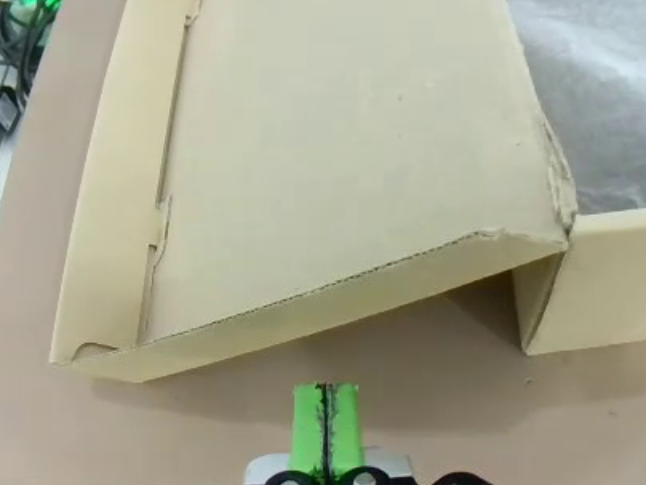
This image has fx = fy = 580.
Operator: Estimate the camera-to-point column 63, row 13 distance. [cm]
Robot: 41.8 cm
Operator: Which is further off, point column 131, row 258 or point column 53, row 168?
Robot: Point column 53, row 168
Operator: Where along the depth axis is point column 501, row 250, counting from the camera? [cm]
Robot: 12.4 cm
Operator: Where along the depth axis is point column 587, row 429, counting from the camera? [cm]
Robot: 18.8 cm
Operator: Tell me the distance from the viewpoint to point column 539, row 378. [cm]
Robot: 20.1 cm
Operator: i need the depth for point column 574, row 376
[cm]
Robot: 19.7 cm
